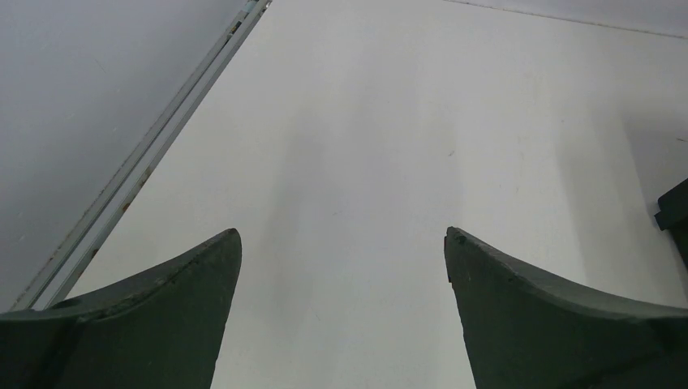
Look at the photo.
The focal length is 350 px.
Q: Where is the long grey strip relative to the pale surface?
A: Along its left side
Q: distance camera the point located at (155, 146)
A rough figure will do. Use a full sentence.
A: In camera coordinates, the point located at (155, 146) has a depth of 33 centimetres.
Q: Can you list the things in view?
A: A pale flat surface, a long grey strip, two dark gripper fingers and part of a dark object are in view.
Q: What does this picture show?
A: Two dark gripper fingers are held over a mostly bare, pale flat surface, with a grey strip along the left and a dark object at the right edge.
